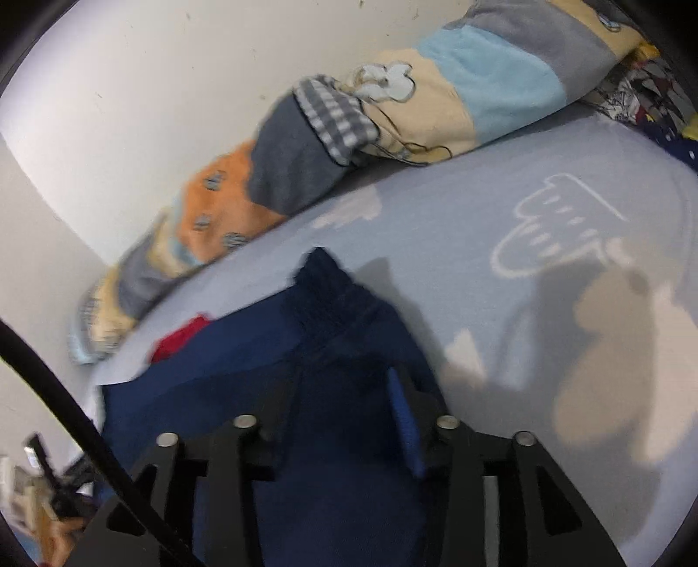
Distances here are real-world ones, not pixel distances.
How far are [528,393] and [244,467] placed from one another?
0.358 feet

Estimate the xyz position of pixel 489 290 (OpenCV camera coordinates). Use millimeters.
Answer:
(79, -6, 131)

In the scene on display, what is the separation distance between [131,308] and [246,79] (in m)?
0.729

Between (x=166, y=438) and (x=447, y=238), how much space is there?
191mm

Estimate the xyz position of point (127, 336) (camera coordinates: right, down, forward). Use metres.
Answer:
(-0.597, 0.099, 0.553)

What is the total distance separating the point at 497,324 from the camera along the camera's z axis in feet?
0.385

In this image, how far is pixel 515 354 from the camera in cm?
10.3

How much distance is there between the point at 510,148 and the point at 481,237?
146 millimetres

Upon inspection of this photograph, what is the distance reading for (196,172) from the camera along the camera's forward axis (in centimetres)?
76.5

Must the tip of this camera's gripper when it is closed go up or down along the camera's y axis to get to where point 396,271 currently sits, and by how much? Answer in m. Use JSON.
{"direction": "up", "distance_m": 0.057}

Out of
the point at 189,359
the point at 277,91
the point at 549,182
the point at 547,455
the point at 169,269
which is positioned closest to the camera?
the point at 547,455

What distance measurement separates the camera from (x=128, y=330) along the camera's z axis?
535 mm

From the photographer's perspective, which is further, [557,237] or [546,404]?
[557,237]

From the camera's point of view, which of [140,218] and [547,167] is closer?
[547,167]

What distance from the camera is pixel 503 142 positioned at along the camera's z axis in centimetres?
21.5

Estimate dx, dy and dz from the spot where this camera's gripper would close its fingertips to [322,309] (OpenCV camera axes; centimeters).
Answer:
(-1.5, -3.1, 4.6)

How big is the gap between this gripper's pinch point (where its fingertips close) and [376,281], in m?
0.078

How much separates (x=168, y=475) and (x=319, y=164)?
29.2 cm

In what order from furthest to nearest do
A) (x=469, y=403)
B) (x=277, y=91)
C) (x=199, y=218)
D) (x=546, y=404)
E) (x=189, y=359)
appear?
(x=277, y=91) > (x=199, y=218) > (x=189, y=359) > (x=469, y=403) > (x=546, y=404)

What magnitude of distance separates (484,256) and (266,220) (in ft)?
0.922

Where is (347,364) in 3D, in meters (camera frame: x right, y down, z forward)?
(0.002, 0.035, 0.145)

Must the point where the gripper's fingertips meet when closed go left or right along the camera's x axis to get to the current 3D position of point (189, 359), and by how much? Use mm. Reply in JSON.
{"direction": "left", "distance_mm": 156}

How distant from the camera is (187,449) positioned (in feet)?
0.212

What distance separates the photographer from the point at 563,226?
4.82 inches

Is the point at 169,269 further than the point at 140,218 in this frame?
No

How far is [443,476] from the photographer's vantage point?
61 millimetres

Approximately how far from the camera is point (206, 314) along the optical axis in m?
0.308
